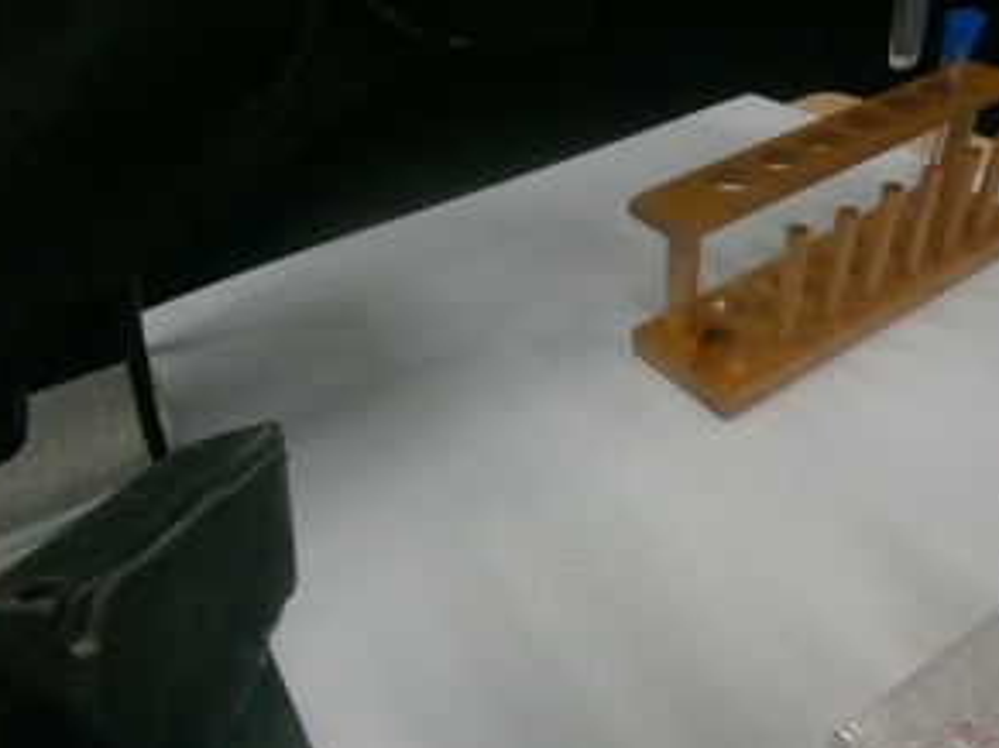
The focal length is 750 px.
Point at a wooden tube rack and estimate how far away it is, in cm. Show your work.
Pixel: (732, 341)
Opposite edges: (793, 130), (874, 330)
Size in pixels = √((874 - 793)² + (330 - 130)²) = 216 px
True size ≈ 10.4 cm
Distance from the camera = focal length · true size / size in pixels = 750 · 10.4 / 216 = 36.1 cm
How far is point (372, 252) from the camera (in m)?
0.478
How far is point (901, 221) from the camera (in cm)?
37.2
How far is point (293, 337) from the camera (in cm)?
41.2
